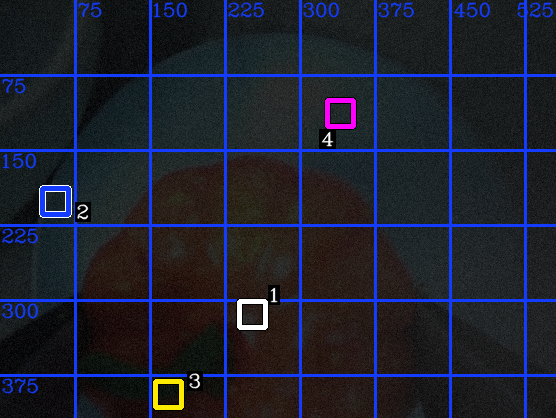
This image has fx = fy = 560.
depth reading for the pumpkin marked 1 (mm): 111
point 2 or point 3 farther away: point 2
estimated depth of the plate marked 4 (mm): 267
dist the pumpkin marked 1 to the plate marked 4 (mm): 173
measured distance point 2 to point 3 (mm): 167
